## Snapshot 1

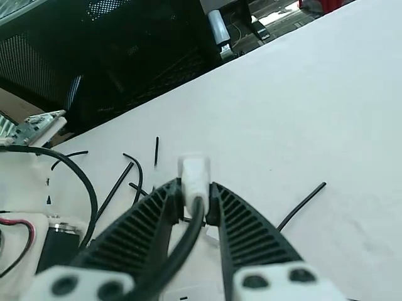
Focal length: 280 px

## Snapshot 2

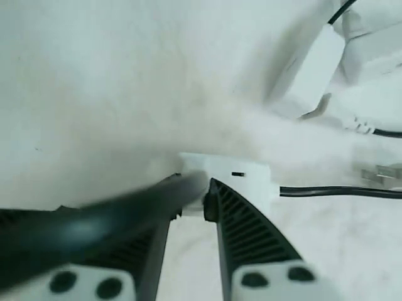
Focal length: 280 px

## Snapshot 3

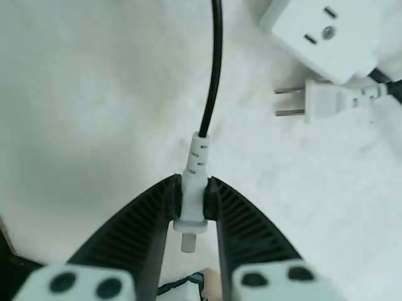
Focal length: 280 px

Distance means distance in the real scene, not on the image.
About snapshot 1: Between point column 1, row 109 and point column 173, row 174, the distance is 95.7 centimetres.
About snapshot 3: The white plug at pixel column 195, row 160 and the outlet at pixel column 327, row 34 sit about 7.9 centimetres from each other.
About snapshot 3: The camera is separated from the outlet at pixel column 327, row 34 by 12.3 centimetres.
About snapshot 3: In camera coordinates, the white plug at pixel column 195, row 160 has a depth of 12.8 centimetres.
